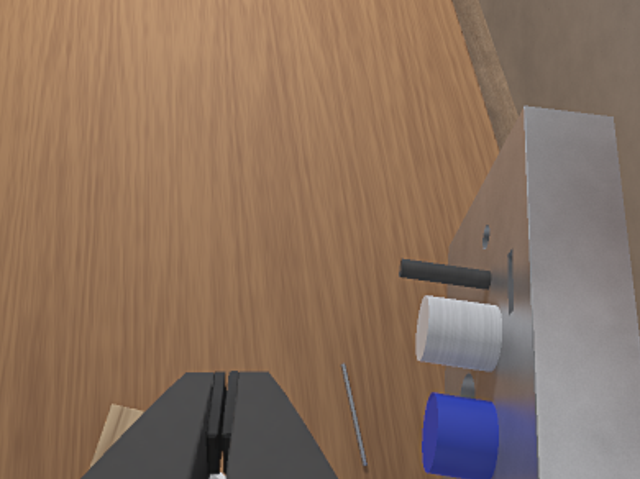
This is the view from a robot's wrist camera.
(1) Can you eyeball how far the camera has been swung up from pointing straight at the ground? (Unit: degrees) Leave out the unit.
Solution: 26
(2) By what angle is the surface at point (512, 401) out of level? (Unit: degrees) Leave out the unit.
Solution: 90
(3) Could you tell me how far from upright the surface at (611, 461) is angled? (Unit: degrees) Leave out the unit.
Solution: 90
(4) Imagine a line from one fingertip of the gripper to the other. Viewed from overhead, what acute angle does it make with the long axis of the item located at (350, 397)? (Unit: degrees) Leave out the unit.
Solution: 81
